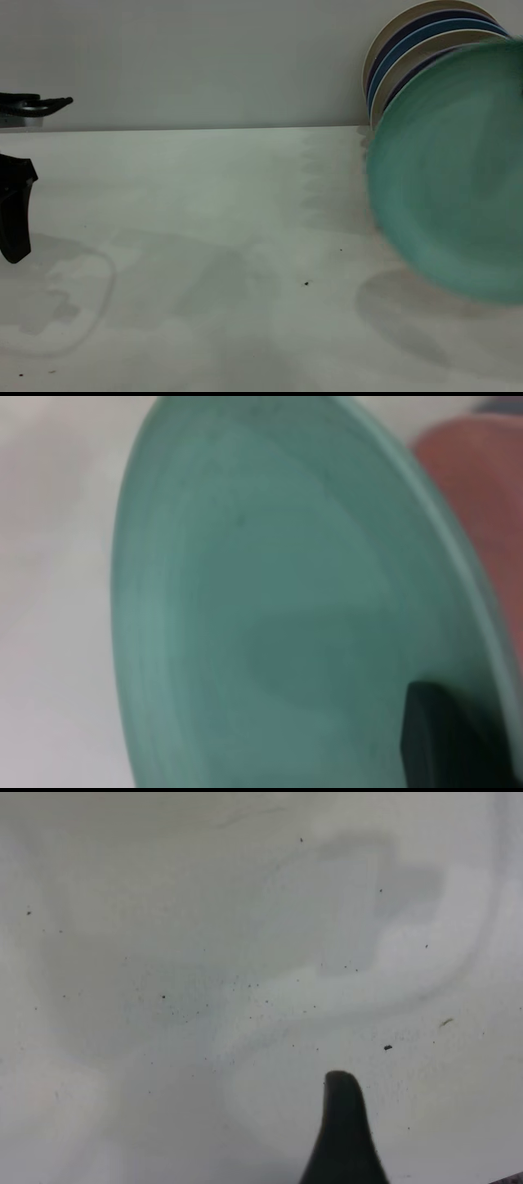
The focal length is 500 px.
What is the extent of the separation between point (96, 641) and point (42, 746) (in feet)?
0.261

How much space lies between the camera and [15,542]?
0.357 m

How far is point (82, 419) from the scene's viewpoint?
36.7 cm

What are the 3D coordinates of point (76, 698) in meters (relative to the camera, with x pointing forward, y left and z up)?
(0.349, 0.126, -0.072)

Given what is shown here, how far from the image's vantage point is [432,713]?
10.7 centimetres

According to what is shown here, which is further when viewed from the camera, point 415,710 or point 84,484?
point 84,484

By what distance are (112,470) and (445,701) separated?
313mm

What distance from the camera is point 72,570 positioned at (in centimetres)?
35.6

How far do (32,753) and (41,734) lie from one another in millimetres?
13

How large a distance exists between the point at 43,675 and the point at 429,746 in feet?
1.027

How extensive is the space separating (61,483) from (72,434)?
0.037 metres

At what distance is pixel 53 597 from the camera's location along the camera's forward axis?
13.95 inches

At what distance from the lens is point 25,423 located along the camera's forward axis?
366 millimetres

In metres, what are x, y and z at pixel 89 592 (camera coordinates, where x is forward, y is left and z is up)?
(0.355, 0.119, 0.003)

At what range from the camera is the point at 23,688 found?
34.8 centimetres

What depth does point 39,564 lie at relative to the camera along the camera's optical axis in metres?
0.356

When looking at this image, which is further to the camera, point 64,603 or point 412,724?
point 64,603

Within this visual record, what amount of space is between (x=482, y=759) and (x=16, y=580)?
1.114 feet

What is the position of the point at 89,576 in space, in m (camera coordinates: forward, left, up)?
(0.357, 0.119, 0.014)

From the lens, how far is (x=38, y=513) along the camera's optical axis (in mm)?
359

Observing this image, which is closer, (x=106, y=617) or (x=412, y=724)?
(x=412, y=724)
